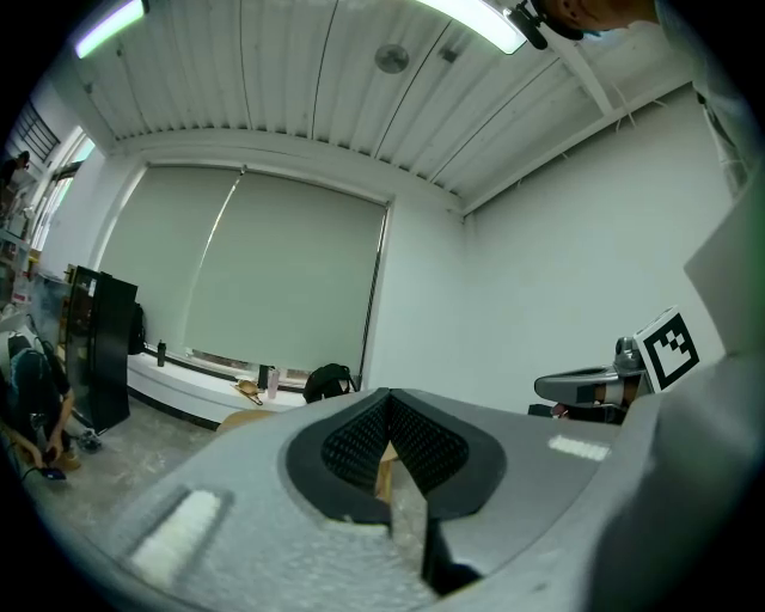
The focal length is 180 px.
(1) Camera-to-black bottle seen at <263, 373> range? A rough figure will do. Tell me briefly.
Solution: It's about 137 centimeters away.
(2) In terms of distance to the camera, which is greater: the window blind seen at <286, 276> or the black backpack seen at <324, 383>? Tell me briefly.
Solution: The window blind.
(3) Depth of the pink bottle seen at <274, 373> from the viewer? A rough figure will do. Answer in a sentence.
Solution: The camera is 126 centimeters from the pink bottle seen at <274, 373>.
